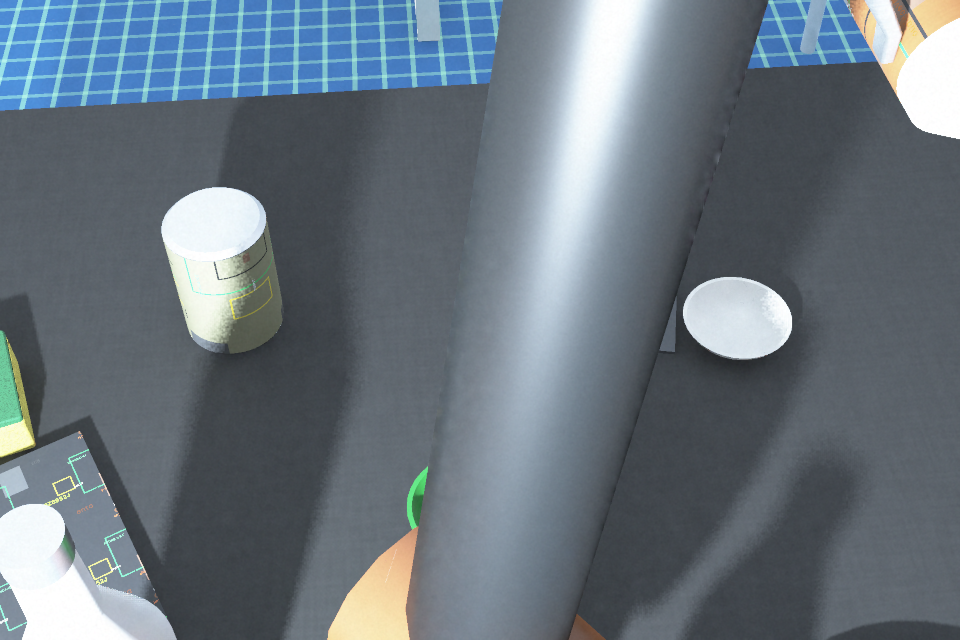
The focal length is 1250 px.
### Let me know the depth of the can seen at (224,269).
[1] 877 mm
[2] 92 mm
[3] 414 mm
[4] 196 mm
1

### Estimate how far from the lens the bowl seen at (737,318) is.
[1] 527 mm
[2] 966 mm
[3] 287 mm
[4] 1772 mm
2

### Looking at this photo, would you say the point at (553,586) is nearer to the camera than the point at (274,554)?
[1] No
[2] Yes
2

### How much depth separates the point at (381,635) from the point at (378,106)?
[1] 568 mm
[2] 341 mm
1

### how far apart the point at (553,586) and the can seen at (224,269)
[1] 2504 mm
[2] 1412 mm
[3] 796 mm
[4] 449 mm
4

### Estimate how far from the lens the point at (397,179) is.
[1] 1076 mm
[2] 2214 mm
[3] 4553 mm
1

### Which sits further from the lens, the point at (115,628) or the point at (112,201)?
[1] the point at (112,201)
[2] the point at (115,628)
1

